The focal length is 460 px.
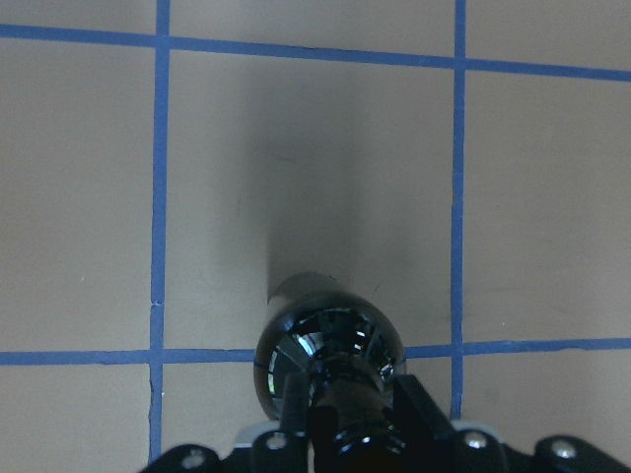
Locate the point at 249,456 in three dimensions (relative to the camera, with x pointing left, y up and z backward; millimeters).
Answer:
(18, -56, -115)

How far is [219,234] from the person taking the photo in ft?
1.16

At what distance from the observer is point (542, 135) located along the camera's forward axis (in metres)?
0.39

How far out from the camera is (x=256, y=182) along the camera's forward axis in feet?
1.17

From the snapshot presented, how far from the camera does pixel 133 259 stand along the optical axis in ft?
1.13

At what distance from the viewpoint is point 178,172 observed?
34.8 centimetres

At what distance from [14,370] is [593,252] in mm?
477

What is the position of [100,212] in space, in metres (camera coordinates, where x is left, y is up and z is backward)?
(0.164, 0.017, -0.340)

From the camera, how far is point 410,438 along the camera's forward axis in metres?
0.13

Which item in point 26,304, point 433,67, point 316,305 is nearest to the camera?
point 316,305

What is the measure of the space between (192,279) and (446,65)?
27.0cm

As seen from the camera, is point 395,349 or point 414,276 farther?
point 414,276

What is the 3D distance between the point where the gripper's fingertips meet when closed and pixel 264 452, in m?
0.06

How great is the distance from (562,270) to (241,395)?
0.959 feet

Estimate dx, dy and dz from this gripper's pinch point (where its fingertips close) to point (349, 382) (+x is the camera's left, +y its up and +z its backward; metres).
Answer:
(0.001, 0.003, -0.011)

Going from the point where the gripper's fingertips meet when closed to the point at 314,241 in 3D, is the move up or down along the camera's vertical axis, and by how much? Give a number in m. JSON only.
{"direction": "up", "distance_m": 0.053}

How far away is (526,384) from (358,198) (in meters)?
0.22

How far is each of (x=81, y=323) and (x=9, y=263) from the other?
67mm

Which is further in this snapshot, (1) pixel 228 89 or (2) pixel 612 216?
(2) pixel 612 216

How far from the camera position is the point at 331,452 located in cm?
13.0

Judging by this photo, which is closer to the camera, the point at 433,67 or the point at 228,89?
the point at 228,89

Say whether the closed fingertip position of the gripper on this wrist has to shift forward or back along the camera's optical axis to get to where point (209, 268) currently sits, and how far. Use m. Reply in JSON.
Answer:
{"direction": "forward", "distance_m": 0.191}

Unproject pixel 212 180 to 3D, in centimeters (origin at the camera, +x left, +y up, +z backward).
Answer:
(8.3, 4.2, -35.2)

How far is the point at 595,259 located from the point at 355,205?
0.22 metres

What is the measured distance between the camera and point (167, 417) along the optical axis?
34.8cm

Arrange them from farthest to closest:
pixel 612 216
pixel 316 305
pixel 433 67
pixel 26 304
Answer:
pixel 612 216, pixel 433 67, pixel 26 304, pixel 316 305

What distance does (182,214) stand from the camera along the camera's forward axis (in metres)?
0.35
